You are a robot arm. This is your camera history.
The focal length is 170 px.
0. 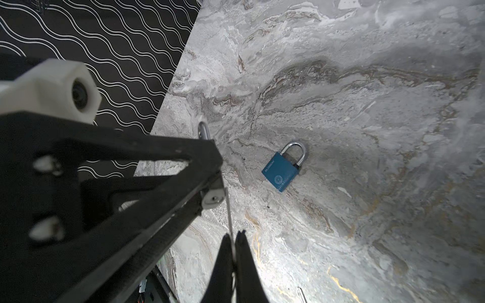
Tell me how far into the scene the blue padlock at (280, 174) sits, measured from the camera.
The range from the camera to the blue padlock at (280, 174) is 8.4 inches.

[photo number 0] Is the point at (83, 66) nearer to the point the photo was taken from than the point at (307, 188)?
Yep

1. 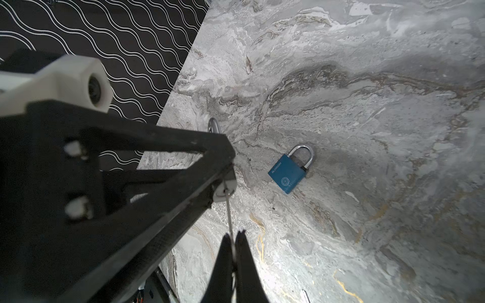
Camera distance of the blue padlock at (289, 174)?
From the viewpoint of this photo, the blue padlock at (289, 174) is 8.4 inches away.

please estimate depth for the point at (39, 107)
From the lens, the point at (39, 107) is about 2.4 inches away.

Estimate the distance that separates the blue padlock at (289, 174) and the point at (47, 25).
The distance separating the blue padlock at (289, 174) and the point at (47, 25) is roughly 23.1 inches.

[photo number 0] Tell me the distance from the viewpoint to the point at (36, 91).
From where the picture was taken, the point at (36, 91) is about 3.8 inches away.

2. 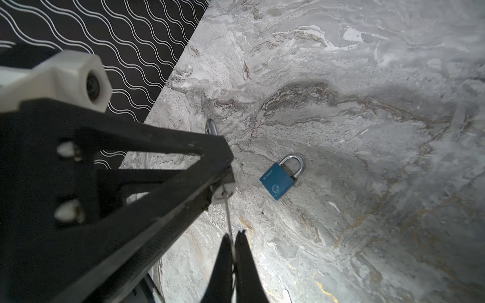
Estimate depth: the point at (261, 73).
The image puts the point at (261, 73) at a depth of 13.2 inches.

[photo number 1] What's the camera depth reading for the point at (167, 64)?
From where the picture was taken, the point at (167, 64) is about 22.8 inches away.

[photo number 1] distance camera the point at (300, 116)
The distance between the lens and the point at (300, 116) is 9.7 inches.

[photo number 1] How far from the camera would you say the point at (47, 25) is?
From the look of it, the point at (47, 25) is 14.8 inches from the camera.

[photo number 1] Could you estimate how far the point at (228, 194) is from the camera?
From the lens, the point at (228, 194) is about 4.0 inches away.

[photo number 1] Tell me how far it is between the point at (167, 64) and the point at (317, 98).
As the crow flies, the point at (167, 64) to the point at (317, 98) is 20.7 inches.

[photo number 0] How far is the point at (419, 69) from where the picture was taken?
The point at (419, 69) lies at roughly 6.7 inches from the camera.

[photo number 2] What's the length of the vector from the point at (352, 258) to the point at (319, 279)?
In the real scene, the point at (352, 258) and the point at (319, 279) are separated by 1.6 inches, point to point.

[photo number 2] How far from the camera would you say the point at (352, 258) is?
The camera sees the point at (352, 258) at a depth of 7.0 inches.

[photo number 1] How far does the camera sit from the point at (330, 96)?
Measured from the camera, the point at (330, 96) is 9.0 inches away.

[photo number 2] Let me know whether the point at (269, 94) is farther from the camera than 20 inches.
Nope

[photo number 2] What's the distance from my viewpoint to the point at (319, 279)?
Relative to the camera, the point at (319, 279) sits at a depth of 7.3 inches.

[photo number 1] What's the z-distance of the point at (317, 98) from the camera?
Looking through the camera, the point at (317, 98) is about 9.3 inches away.

